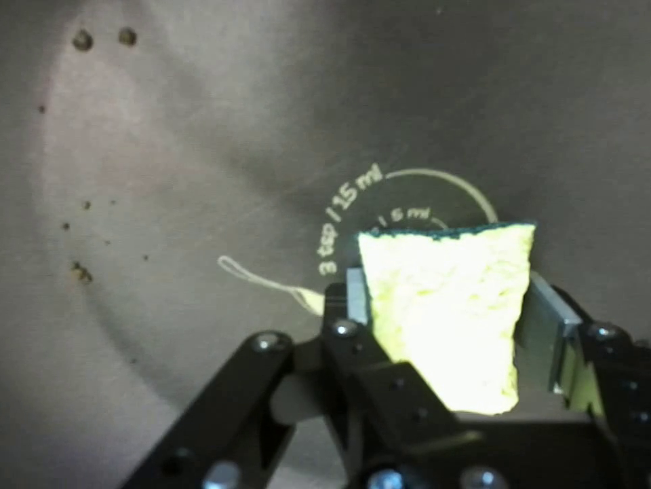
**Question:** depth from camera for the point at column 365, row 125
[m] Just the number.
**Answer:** 0.146

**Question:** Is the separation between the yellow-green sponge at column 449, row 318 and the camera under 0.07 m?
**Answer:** no

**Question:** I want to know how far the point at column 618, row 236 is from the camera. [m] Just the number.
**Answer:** 0.157

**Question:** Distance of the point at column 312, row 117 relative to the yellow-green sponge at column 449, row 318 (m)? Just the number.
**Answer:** 0.072

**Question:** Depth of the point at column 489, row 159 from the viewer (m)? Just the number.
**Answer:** 0.148

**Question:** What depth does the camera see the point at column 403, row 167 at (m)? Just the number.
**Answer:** 0.151

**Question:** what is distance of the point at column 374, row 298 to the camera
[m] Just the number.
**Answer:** 0.149

